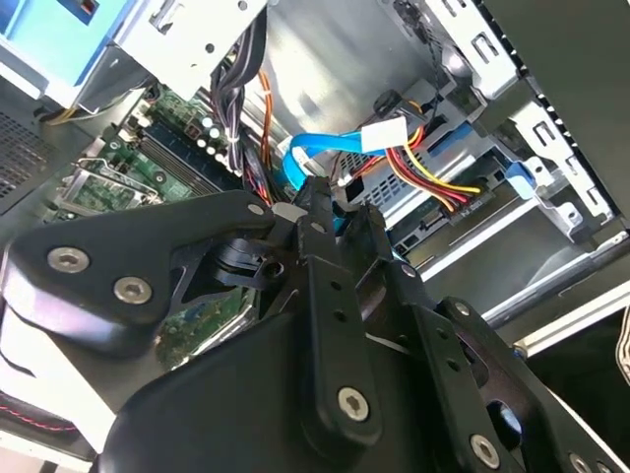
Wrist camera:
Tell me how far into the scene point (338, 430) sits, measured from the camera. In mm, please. 57 mm
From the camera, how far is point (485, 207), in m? 0.201 m
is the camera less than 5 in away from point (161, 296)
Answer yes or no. yes
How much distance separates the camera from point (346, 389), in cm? 6.5 cm
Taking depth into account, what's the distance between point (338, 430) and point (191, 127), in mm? 292 mm
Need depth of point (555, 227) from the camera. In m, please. 0.237 m
